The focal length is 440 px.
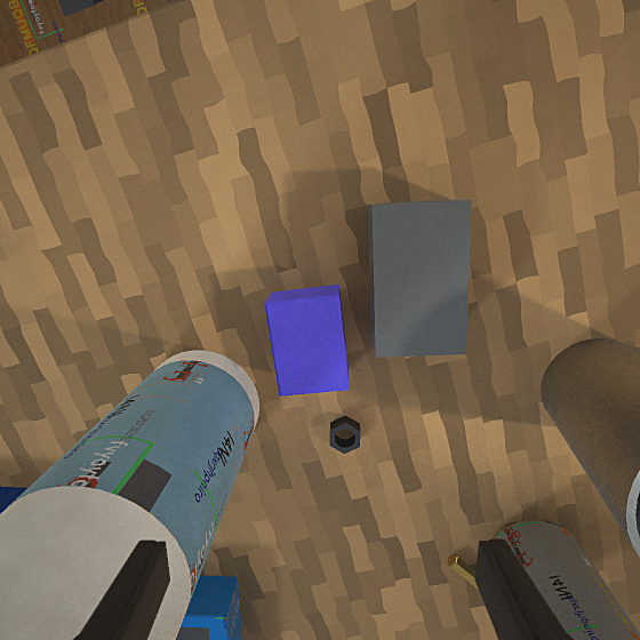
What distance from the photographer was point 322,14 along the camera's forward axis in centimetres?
18.8

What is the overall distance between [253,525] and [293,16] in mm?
262

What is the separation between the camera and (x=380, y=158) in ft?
0.665

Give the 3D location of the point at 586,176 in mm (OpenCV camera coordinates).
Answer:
(121, -65, 201)

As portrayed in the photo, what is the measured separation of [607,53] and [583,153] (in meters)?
0.040

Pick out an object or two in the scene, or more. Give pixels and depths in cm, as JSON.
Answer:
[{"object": "nut", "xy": [344, 444], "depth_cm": 23.8}, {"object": "block", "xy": [308, 340], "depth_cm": 20.0}, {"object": "bottle", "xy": [128, 498], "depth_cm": 12.4}]

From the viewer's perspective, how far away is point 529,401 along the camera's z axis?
0.759ft

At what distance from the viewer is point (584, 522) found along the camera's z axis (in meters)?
0.250

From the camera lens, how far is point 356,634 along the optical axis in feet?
0.916

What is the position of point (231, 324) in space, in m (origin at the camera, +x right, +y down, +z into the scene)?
(-0.046, 0.002, 0.227)

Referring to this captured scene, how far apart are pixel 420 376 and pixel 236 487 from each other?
12.3cm

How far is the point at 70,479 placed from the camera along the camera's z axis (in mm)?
126

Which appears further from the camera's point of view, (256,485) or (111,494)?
(256,485)

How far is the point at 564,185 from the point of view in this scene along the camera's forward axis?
202 millimetres

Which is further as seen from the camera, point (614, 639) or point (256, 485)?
point (256, 485)

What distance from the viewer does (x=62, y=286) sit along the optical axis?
226mm

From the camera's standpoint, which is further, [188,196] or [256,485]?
[256,485]

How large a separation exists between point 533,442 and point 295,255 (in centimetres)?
16.1
